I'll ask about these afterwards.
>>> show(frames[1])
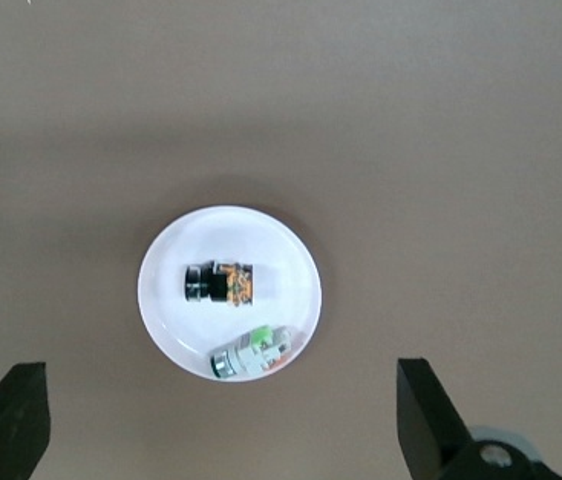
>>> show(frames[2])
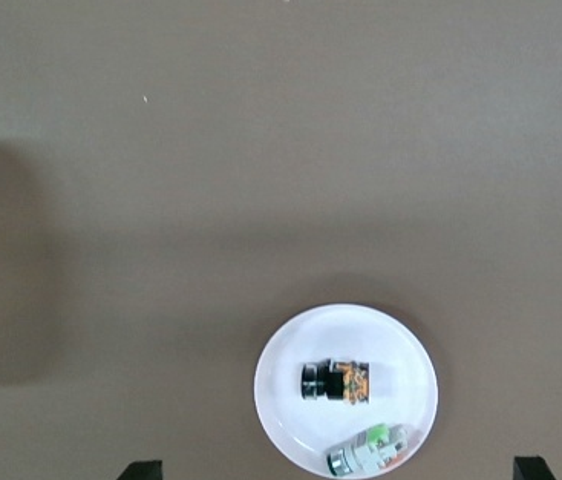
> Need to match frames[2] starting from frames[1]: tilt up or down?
Up.
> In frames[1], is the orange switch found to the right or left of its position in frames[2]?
Left.
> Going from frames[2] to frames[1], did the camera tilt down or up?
Down.
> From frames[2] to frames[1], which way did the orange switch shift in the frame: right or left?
Left.
